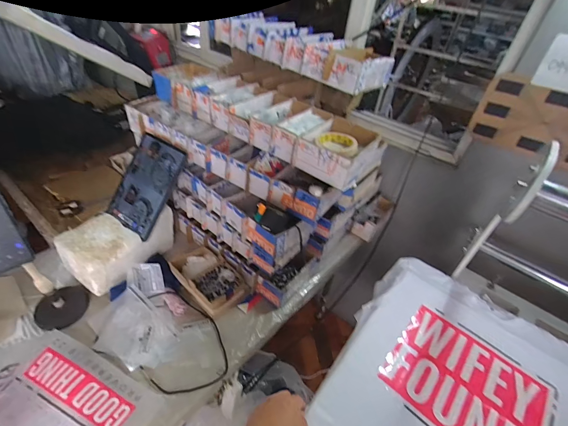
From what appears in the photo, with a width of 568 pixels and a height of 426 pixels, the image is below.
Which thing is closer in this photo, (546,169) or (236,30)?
(546,169)

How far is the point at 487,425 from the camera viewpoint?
49.9 centimetres

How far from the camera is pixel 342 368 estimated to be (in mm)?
546

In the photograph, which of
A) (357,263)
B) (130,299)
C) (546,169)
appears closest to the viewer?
(546,169)

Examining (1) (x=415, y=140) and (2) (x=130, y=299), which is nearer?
(2) (x=130, y=299)

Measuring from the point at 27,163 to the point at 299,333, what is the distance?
1415 millimetres

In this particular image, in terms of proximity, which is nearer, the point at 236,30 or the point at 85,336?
the point at 85,336

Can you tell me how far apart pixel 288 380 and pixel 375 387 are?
1.195 feet

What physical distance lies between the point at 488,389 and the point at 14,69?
2.540 meters

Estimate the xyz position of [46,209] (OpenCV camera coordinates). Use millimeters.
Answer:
(-799, -12, 1011)

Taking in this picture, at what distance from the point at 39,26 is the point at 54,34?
39 millimetres

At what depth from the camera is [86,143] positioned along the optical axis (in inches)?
51.89

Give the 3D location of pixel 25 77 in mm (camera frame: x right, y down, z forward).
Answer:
(-1513, -794, 1757)

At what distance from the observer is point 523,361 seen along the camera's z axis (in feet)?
1.906

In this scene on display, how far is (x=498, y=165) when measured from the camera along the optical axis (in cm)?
80.6

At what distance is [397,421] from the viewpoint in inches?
19.17

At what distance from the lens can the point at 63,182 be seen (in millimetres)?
1099

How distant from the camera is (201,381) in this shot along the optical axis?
2.061 ft

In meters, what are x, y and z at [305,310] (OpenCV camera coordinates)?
(0.112, 0.511, 1.572)

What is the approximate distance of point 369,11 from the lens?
861 millimetres

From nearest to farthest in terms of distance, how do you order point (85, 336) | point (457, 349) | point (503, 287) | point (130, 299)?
point (457, 349), point (85, 336), point (130, 299), point (503, 287)

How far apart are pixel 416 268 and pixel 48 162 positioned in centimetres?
139.3

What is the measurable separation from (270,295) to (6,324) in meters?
0.601
